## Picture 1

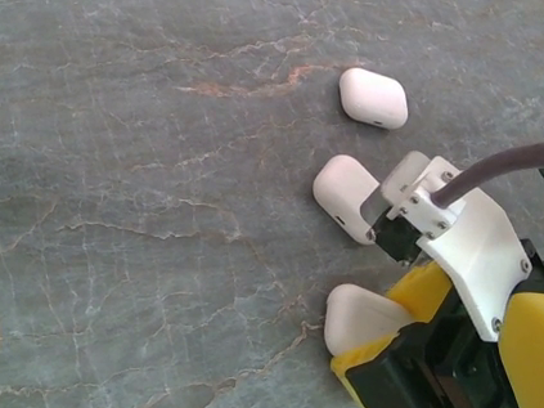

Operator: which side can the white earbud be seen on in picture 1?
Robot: right
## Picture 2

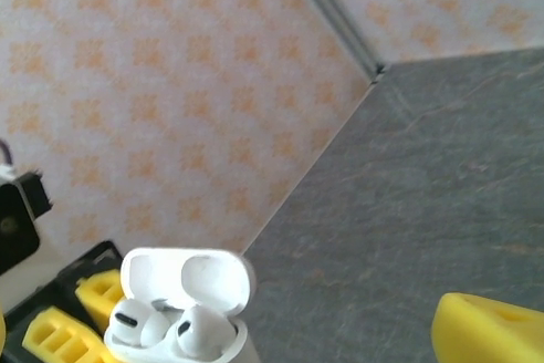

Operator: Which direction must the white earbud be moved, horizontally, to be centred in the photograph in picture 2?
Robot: right
